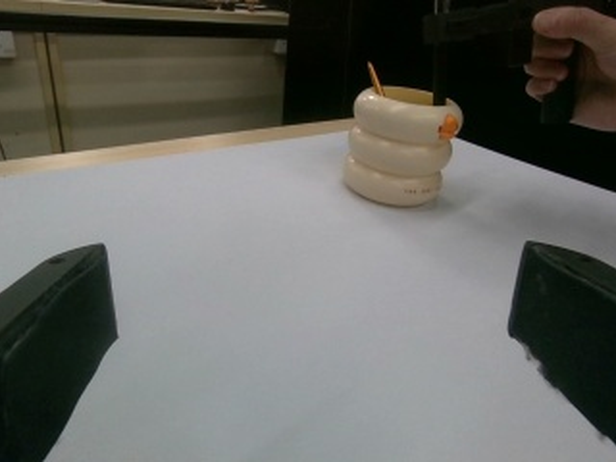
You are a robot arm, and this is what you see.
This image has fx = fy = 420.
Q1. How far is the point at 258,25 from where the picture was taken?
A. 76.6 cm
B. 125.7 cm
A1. B

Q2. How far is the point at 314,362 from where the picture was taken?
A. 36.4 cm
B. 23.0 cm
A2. B

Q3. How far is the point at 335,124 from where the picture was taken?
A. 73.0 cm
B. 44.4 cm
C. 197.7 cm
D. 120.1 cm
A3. A

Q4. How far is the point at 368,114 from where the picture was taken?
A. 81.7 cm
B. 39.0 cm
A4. B

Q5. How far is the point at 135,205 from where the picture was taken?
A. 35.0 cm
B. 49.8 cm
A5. A

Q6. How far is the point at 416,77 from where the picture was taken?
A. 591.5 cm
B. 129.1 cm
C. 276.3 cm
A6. B

